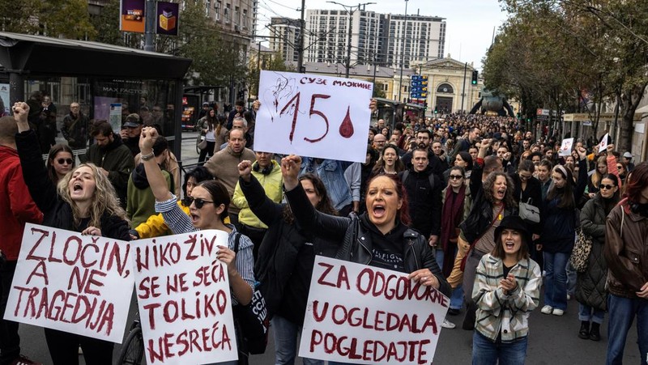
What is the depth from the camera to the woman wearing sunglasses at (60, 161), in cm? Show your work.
Opposite edges: (56, 144), (56, 184)
Actual size parallel to the image plane ≈ 29.7 cm
Size in pixels = 184 - 144 = 40 px
Focal length ≈ 750 px
Distance = focal length × actual size / size in pixels = 750 × 29.7 / 40 = 556.9 cm
